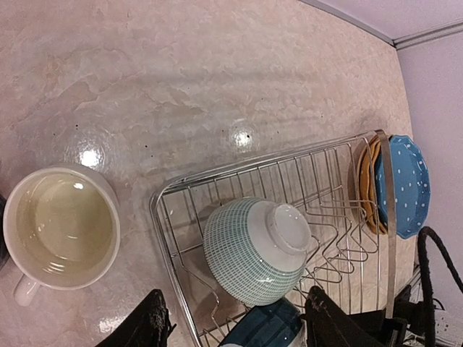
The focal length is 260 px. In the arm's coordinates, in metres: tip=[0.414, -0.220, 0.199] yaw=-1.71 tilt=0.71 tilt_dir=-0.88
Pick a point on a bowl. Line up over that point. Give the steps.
Bowl: at (256, 243)
Spot straight below the gripper: (146, 230)
Error right in the image: about 0.069 m
Error up in the image: about -0.001 m
Image right, in the arm's axes = (cos(yaw), sin(yaw)) = (cos(-1.71), sin(-1.71)) = (-0.139, -0.990)
Image up, in the arm's axes = (-sin(yaw), cos(yaw)) = (0.990, -0.139)
Move = error right * image right + error up * image up = 0.069 * (-0.139, -0.990) + (-0.001) * (0.990, -0.139) = (-0.011, -0.068) m
Goal = tip + move = (0.414, -0.220) + (-0.011, -0.068) = (0.403, -0.288) m
Length of the move = sqrt((-0.011)^2 + (-0.068)^2) = 0.069 m
Lined up before the move (within 0.02 m)? 0.069 >= 0.02, so no
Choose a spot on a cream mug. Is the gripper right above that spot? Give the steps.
Cream mug: at (61, 225)
Spot straight below the gripper: (146, 230)
Error right in the image: about -0.091 m
Error up in the image: about 0.008 m
Image right, in the arm's axes = (cos(yaw), sin(yaw)) = (cos(-1.71), sin(-1.71)) = (-0.139, -0.990)
Image up, in the arm's axes = (-sin(yaw), cos(yaw)) = (0.990, -0.139)
Move = error right * image right + error up * image up = -0.091 * (-0.139, -0.990) + 0.008 * (0.990, -0.139) = (0.021, 0.089) m
Goal = tip + move = (0.414, -0.220) + (0.021, 0.089) = (0.435, -0.131) m
Length of the move = sqrt(0.021^2 + 0.089^2) = 0.091 m
Lined up (within 0.02 m)? 0.091 >= 0.02, so no
